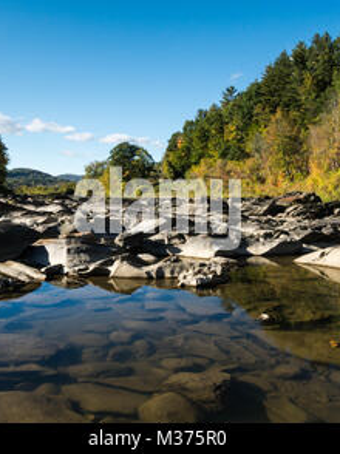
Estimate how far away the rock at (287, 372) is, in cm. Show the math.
Edge pixels: (272, 371), (308, 371)
True size ≈ 33.3 cm
Size in pixels = 308 − 272 = 36 px
Focal length ≈ 320 px
Distance = focal length × true size ÷ size in pixels = 320 × 33.3 ÷ 36 = 296.0 cm
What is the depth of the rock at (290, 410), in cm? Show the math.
Edge pixels: (266, 415), (310, 415)
True size ≈ 32.1 cm
Size in pixels = 310 − 266 = 44 px
Distance = focal length × true size ÷ size in pixels = 320 × 32.1 ÷ 44 = 233.5 cm
